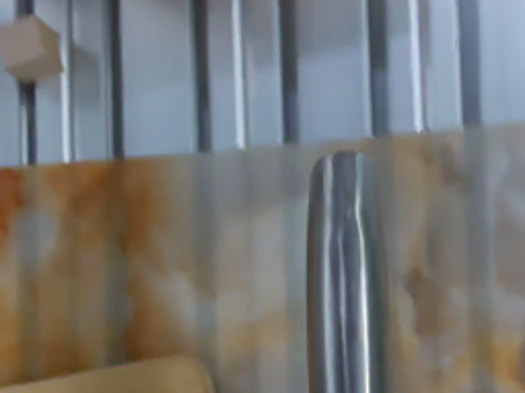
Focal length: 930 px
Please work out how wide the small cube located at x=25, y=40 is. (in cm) 2.5cm, roughly.
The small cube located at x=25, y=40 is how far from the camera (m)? 0.408m or so.
